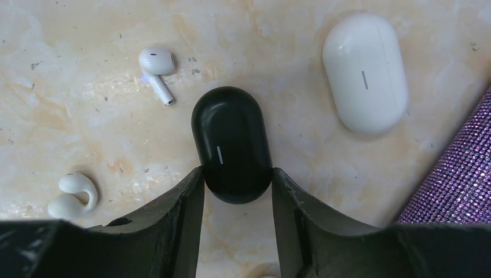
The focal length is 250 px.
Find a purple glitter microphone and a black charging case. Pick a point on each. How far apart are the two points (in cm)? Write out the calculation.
Purple glitter microphone: at (450, 200), depth ≈ 14.2 cm
Black charging case: at (227, 123), depth ≈ 13.0 cm
Offset in the image plane ≈ 13.4 cm
Depth offset = 14.2 − 13.0 = 1.2 cm
Total distance = √(offset in the image plane² + depth offset²) = √(13.4² + 1.2²) = 13.5 cm
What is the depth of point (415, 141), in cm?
16.5
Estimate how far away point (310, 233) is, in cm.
7.0
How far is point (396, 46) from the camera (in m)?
0.131
